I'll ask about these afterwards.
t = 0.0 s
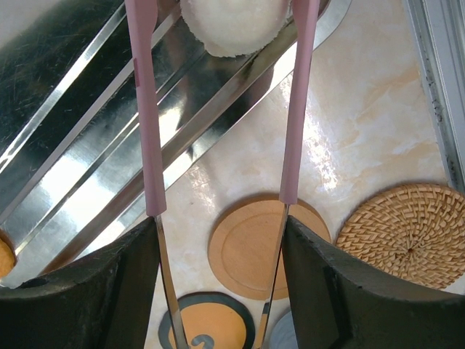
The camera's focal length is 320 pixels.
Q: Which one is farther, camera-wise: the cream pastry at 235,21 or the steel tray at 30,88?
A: the steel tray
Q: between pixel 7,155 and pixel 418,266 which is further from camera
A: pixel 418,266
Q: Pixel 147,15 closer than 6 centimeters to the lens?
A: no
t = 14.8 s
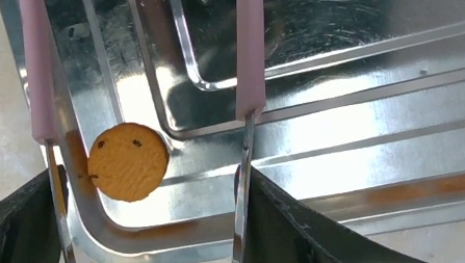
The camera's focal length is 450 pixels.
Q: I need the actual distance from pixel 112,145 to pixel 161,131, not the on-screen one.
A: 2.7 centimeters
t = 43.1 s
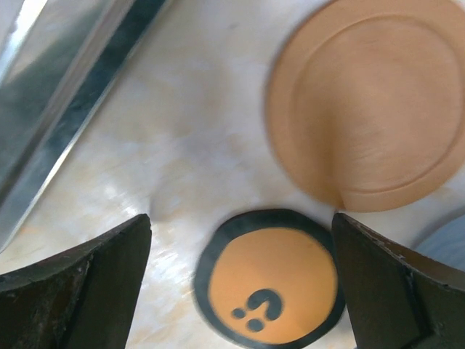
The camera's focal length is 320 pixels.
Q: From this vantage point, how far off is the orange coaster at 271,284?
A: 16.2 centimeters
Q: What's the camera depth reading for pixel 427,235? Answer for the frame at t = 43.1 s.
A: 14.3 centimeters
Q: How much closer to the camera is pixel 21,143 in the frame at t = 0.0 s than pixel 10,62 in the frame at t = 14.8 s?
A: 3.0 centimeters
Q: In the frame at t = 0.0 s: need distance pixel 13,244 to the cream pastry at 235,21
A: 22.0 centimeters
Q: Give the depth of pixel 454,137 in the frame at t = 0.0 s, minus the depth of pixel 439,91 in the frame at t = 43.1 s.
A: 9.4 centimeters
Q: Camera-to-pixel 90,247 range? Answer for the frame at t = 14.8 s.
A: 24.1 centimeters
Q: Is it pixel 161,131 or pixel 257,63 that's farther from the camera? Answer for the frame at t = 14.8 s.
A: pixel 161,131
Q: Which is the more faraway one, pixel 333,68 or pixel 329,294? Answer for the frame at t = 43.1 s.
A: pixel 329,294
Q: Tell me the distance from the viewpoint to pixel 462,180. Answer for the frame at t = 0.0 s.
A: 23.1 centimeters
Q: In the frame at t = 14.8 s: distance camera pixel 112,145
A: 23.0 centimeters
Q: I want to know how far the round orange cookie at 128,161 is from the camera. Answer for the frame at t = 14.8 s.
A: 23.1 centimeters
